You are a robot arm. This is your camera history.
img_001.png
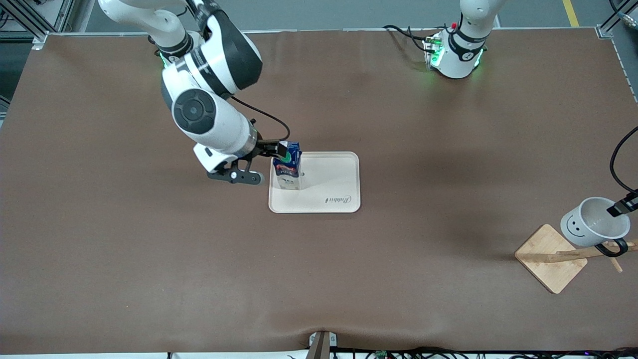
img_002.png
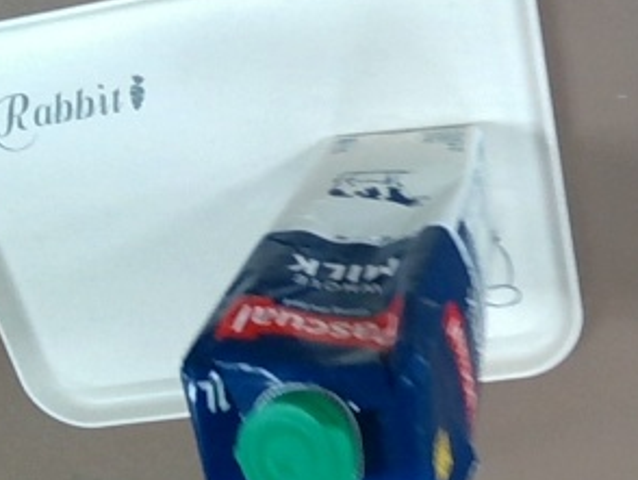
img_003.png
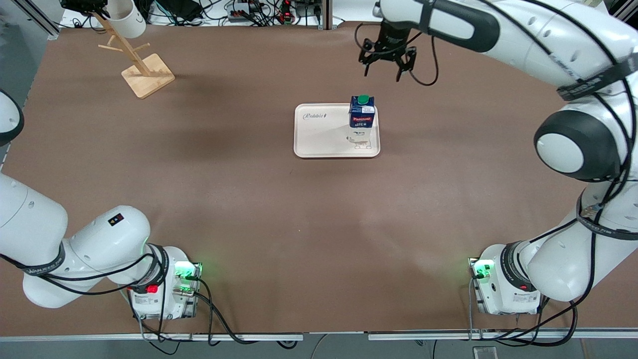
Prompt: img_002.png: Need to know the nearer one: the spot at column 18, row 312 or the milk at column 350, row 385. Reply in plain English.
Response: I'd say the milk at column 350, row 385.

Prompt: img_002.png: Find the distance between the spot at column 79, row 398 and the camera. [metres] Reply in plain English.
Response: Estimated at 0.510 m.

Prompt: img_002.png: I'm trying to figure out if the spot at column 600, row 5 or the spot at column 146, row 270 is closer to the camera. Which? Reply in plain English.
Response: The spot at column 600, row 5 is nearer.

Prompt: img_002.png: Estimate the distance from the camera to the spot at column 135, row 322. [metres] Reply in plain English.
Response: Close to 0.478 m.

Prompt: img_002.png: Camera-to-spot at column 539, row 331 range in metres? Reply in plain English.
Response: 0.417 m.

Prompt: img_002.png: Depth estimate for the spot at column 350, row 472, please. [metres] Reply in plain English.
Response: The spot at column 350, row 472 sits about 0.221 m away.

